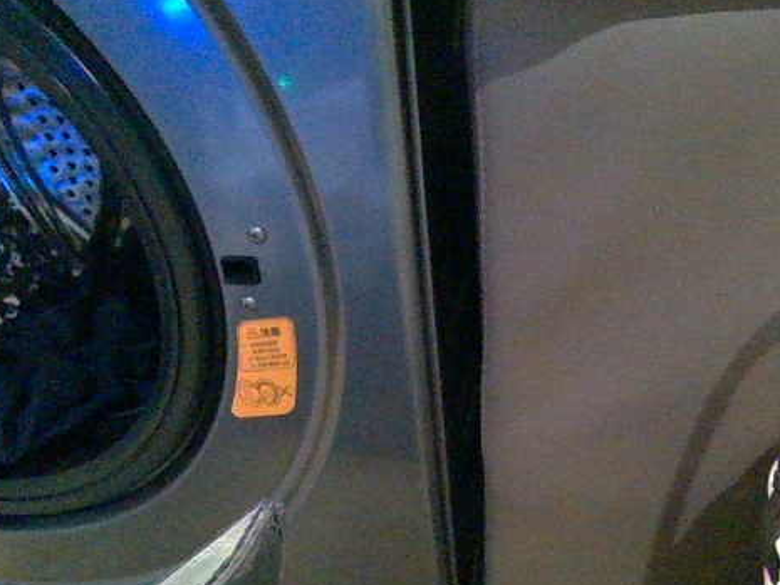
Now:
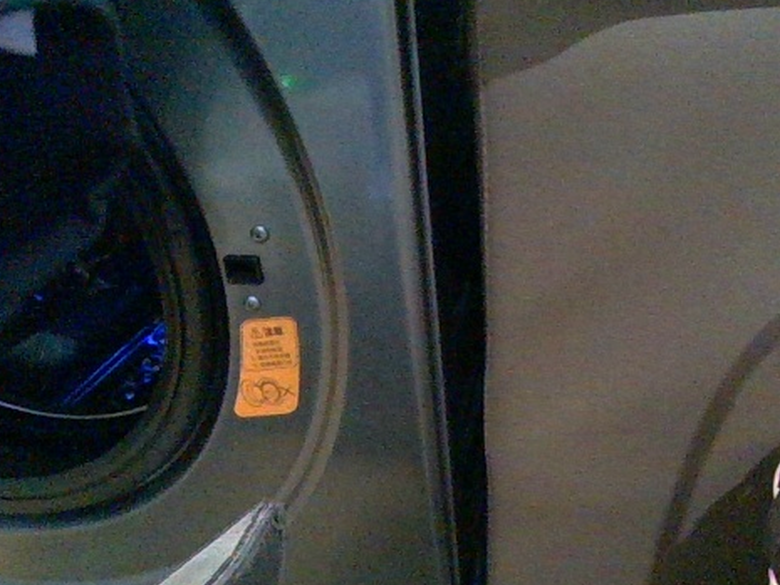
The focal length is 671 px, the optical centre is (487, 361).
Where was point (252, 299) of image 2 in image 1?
[249, 299]
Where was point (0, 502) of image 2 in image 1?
out of view
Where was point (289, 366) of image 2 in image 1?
[286, 366]
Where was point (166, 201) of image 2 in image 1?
[164, 203]
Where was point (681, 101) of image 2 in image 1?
[677, 102]
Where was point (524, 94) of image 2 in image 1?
[520, 96]
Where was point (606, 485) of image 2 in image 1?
[602, 485]
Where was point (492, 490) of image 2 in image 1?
[489, 490]
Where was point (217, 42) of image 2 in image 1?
[214, 44]
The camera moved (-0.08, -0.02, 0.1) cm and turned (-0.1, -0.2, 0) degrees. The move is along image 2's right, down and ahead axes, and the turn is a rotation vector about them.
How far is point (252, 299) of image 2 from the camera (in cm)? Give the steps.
Match in image 1: (249, 299)
Lens distortion: small
With the camera's turn undone = (249, 299) rotated by (0.1, 0.2, 0) degrees = (252, 298)
Parallax in y = 298 − 299 = -1 px, too small to triangulate
Depth by eye ≈ 33.5 cm
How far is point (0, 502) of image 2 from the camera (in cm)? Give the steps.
Match in image 1: out of view, so can't triangulate
Depth by eye ≈ 44.3 cm
